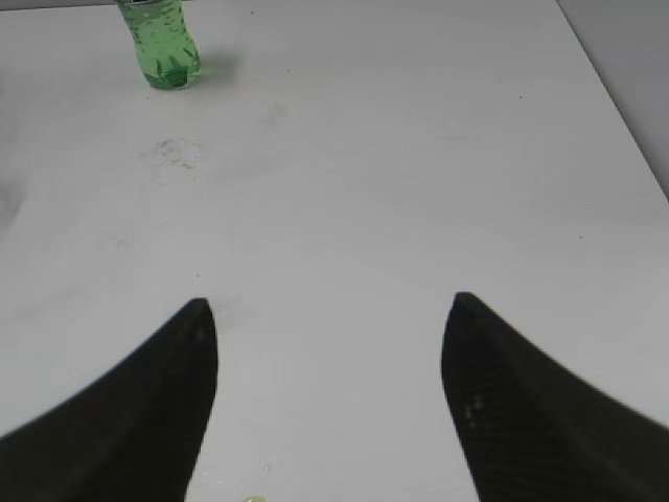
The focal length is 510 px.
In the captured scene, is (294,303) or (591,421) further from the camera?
(294,303)

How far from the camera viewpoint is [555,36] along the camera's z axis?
569mm

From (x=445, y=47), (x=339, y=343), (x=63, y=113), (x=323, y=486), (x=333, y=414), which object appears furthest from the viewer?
(x=445, y=47)

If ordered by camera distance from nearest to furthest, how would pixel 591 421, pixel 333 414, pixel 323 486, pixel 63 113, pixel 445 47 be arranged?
pixel 591 421 < pixel 323 486 < pixel 333 414 < pixel 63 113 < pixel 445 47

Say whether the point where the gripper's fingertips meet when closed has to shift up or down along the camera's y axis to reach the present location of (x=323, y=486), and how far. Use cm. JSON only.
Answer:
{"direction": "down", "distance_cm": 12.6}

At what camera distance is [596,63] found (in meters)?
0.55

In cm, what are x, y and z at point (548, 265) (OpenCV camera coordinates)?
(16.2, 2.5, 39.4)

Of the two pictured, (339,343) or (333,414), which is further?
(339,343)

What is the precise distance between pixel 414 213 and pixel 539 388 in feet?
1.14

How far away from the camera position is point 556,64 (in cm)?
53.9

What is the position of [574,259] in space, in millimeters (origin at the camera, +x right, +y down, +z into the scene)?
(182, 21, 396)

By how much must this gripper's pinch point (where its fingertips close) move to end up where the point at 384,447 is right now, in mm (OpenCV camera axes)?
(30, 108, 198)

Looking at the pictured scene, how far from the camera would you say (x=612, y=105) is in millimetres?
499

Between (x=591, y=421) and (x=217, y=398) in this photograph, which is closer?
(x=591, y=421)

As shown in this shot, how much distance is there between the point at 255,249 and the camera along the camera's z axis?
1.342 ft

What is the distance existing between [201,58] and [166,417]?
0.54 meters

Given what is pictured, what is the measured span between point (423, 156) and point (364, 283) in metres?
0.14

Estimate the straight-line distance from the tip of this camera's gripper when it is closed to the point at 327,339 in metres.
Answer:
0.25

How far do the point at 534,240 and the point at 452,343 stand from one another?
32.1 cm

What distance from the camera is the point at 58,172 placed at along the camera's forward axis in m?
0.46

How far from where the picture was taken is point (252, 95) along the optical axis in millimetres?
523

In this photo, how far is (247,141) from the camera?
48.3 centimetres

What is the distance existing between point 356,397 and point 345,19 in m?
0.44

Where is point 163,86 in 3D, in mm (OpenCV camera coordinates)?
(-177, -149, 527)

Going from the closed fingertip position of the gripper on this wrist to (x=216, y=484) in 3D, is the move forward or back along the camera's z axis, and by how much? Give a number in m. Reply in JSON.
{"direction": "forward", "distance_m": 0.187}

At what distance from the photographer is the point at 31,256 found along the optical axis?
0.41 meters

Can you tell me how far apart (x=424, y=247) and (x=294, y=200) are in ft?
0.39
